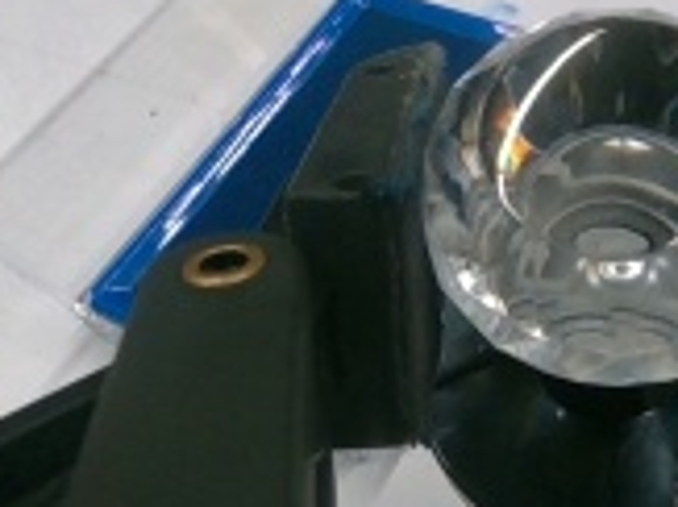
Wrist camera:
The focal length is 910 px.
(1) Let me know the depth of the spot at (143, 47). (in centimetres) No need to be exact. Number only.
Solution: 27
(2) If I'm looking through this camera, how far away is the spot at (6, 268) (centimetres)? No need to be exact. Number only.
Solution: 29
(3) How much extra depth does the spot at (89, 292) have over the spot at (613, 421) (centimetres)? No need to be exact. Number only.
Solution: 16
(4) For this image, determine the depth of the spot at (268, 101). (in centimetres) No need to be exact. Number only.
Solution: 28
(5) How much farther than the spot at (359, 272) is the spot at (143, 6) from the camera (centimetres)? No need to be exact. Number only.
Solution: 19
